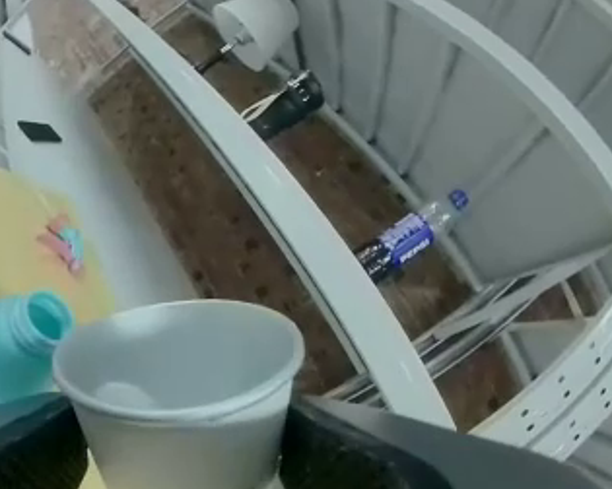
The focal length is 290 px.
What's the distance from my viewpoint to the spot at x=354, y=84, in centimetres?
87.0
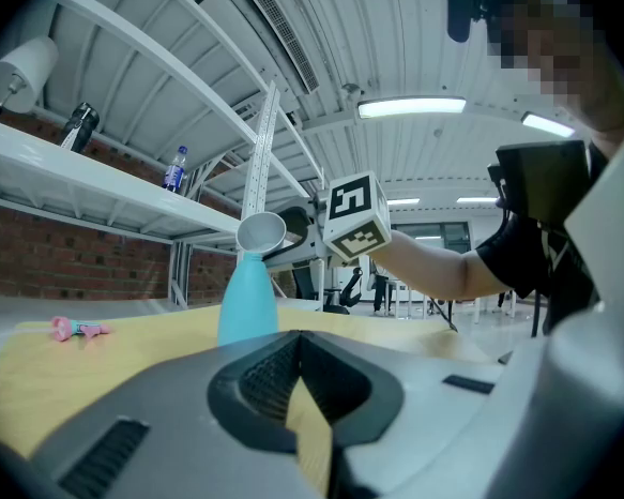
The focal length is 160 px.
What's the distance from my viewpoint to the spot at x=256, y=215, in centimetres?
24.7
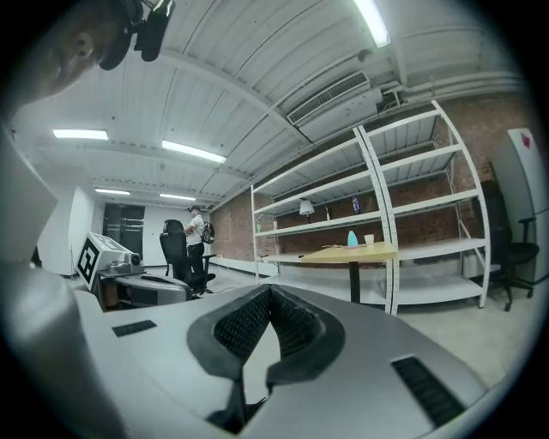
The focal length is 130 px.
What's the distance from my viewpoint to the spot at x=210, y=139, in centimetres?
215.0
